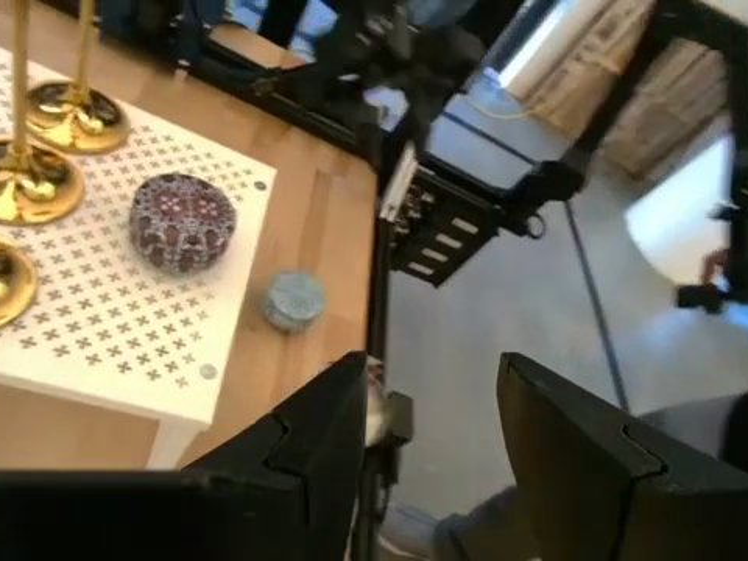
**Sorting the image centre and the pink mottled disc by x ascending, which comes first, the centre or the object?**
The object

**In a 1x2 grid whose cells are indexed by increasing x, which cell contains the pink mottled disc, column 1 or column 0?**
Column 0

